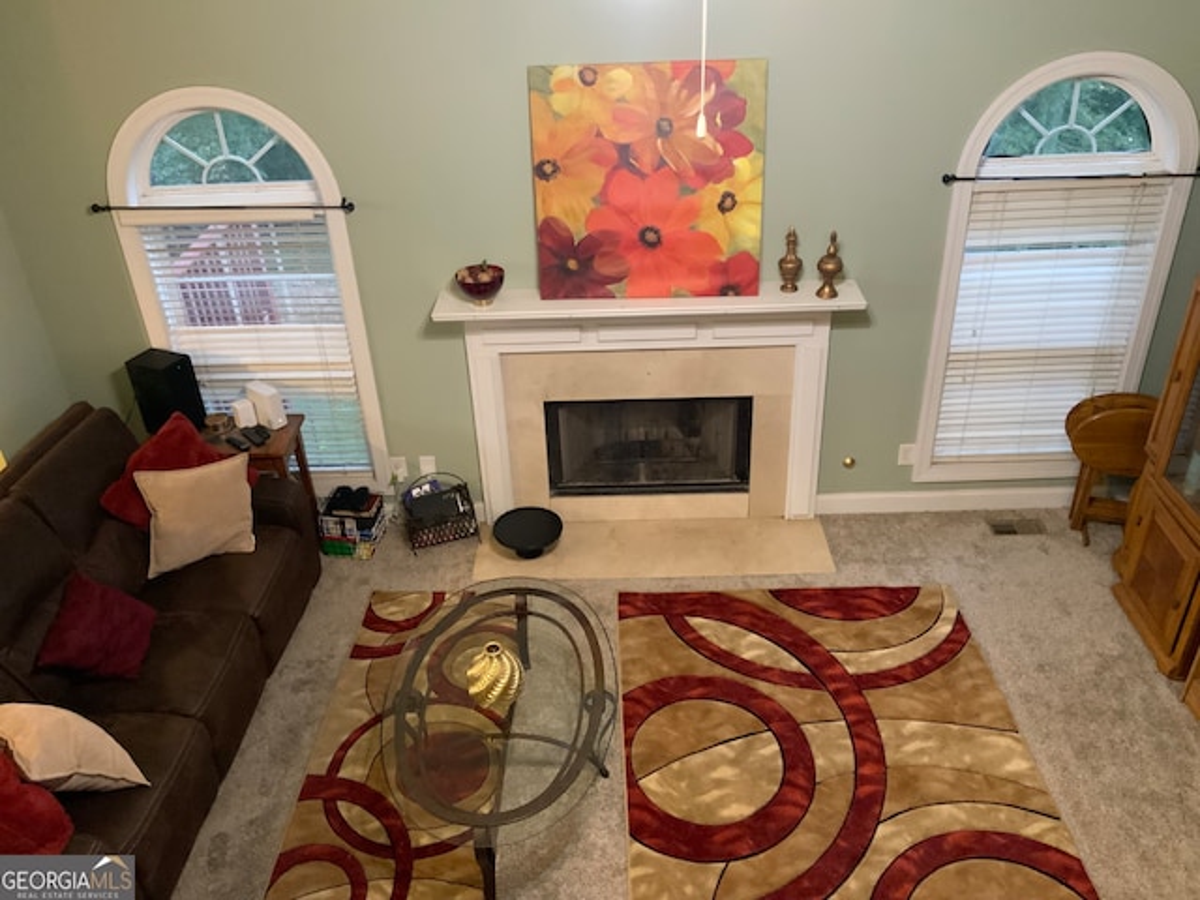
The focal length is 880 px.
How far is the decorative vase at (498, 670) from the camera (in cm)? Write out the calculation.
Opposite edges: (492, 640), (492, 707)
Physical size ≈ 21.6 cm
Size in pixels = 707 − 640 = 67 px
Distance from the camera = focal length × physical size ÷ size in pixels = 880 × 21.6 ÷ 67 = 283.7 cm
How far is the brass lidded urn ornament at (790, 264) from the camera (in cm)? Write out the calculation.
Opposite edges: (790, 227), (790, 293)
Physical size ≈ 28.1 cm
Size in pixels = 293 − 227 = 66 px
Distance from the camera = focal length × physical size ÷ size in pixels = 880 × 28.1 ÷ 66 = 374.7 cm
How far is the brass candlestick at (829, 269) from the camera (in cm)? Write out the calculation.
Opposite edges: (831, 231), (828, 300)
Physical size ≈ 29.1 cm
Size in pixels = √((831 − 828)² + (300 − 231)²) = 69 px
Distance from the camera = focal length × physical size ÷ size in pixels = 880 × 29.1 ÷ 69 = 371.1 cm
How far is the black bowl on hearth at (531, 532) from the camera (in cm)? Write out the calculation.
Opposite edges: (491, 531), (562, 531)
Physical size ≈ 34.2 cm
Size in pixels = 562 − 491 = 71 px
Distance from the camera = focal length × physical size ÷ size in pixels = 880 × 34.2 ÷ 71 = 423.9 cm
